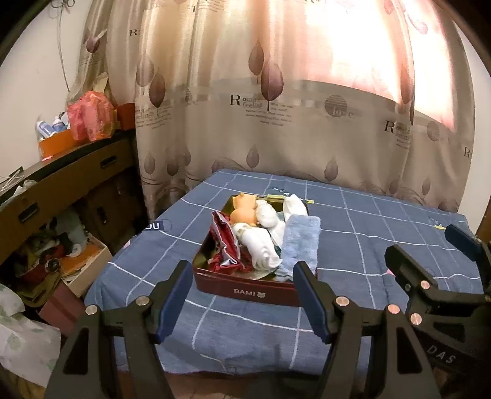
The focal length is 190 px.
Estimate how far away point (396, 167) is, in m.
0.483
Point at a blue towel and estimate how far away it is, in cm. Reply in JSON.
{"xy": [299, 242], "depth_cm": 26.4}
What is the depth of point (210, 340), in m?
0.194
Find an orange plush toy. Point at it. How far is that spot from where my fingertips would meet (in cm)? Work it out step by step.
Where the fingertips would meet: at (241, 261), depth ≈ 13.1 cm
Orange plush toy: at (244, 212), depth ≈ 34.1 cm
Ahead = object depth - fingertip depth = 34.1 - 13.1 = 21.0 cm
Right of the fingertips ≈ 0.5 cm
Down from the fingertips ≈ -3.4 cm
Distance = √(ahead² + right² + down²) = √(21.0² + 0.5² + (-3.4)²) = 21.3 cm
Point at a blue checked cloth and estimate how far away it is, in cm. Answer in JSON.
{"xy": [368, 245], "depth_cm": 34.2}
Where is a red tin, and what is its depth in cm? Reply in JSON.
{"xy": [245, 290], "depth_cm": 23.8}
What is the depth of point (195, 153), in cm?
68.5
